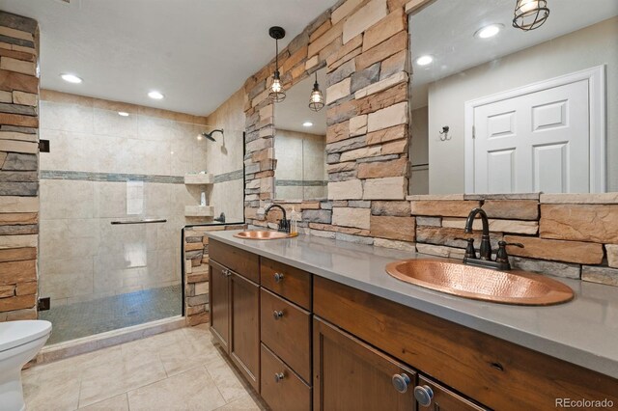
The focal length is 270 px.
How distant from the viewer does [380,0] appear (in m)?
1.50

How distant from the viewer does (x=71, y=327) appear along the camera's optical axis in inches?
92.8

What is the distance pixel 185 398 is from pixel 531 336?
188cm

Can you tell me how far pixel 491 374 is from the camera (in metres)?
0.60

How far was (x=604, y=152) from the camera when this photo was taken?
878mm

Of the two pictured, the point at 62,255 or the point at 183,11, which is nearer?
the point at 183,11

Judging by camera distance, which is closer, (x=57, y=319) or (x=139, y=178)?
(x=57, y=319)

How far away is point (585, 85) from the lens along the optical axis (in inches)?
36.1

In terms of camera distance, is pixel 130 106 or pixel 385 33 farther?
pixel 130 106

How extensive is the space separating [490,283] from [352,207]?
0.84m

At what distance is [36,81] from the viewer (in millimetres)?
1975

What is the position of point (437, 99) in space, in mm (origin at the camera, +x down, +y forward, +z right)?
(-518, 1334, 632)

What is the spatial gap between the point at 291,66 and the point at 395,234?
1676mm

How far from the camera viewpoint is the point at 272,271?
4.51ft

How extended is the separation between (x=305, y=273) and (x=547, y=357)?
2.59ft

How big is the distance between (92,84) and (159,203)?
1420 mm

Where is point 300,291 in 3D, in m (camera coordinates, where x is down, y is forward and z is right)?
(0.37, 1.18, -0.04)

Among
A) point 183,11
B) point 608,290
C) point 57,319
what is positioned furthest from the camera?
point 57,319

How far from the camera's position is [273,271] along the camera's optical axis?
1.37 meters

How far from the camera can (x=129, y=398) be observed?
1.65 metres

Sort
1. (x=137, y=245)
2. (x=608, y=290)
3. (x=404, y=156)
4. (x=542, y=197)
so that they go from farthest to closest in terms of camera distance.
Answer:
(x=137, y=245) > (x=404, y=156) > (x=542, y=197) > (x=608, y=290)

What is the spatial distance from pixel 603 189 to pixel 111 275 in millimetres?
3712

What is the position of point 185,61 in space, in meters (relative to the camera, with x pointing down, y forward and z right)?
(-1.33, 2.50, -1.13)
